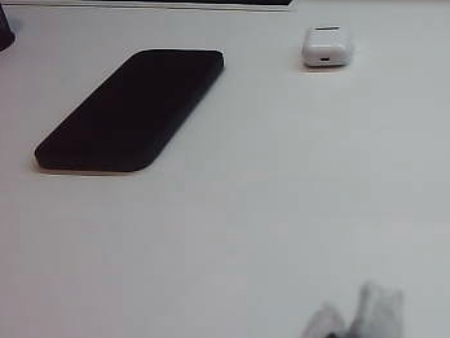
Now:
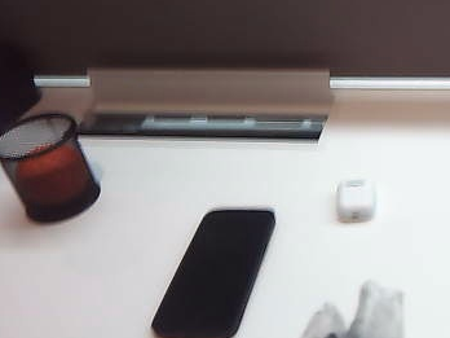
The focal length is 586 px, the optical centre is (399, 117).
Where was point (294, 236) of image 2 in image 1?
[245, 80]
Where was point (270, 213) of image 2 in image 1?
[218, 54]
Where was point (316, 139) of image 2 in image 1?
[286, 4]
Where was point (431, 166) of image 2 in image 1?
[423, 26]
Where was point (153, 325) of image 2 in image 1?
[36, 154]
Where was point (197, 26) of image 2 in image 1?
out of view
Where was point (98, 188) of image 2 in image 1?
[13, 37]
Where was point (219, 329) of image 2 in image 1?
[127, 156]
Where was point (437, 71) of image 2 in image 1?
out of view
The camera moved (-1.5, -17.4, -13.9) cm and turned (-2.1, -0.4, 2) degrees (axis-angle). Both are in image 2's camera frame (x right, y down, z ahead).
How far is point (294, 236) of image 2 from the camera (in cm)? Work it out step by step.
In image 1: (245, 80)
Lens distortion: small
With the camera's turn undone = (245, 80) rotated by (2.1, 0.4, -2) degrees = (247, 64)
Parallax in y = 64 - 236 = -172 px
Pixels from centre = 64 - 117 = -53 px
Depth = (focal length × move down - pixels from centre × move ahead) / parallax = (586 × (-17.4) - (-53) × (-13.9)) / (-172) = (-10196.4 - 736.7) / (-172) = -10933.1 / (-172) = 63.6 cm
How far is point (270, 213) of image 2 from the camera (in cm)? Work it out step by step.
In image 1: (218, 54)
Lens distortion: small
With the camera's turn undone = (218, 54) rotated by (2.1, 0.4, -2) degrees = (219, 39)
Parallax in y = 39 - 213 = -174 px
Pixels from centre = 39 - 117 = -78 px
Depth = (focal length × move down - pixels from centre × move ahead) / parallax = (586 × (-17.4) - (-78) × (-13.9)) / (-174) = (-10196.4 - 1084.2) / (-174) = -11280.6 / (-174) = 64.8 cm
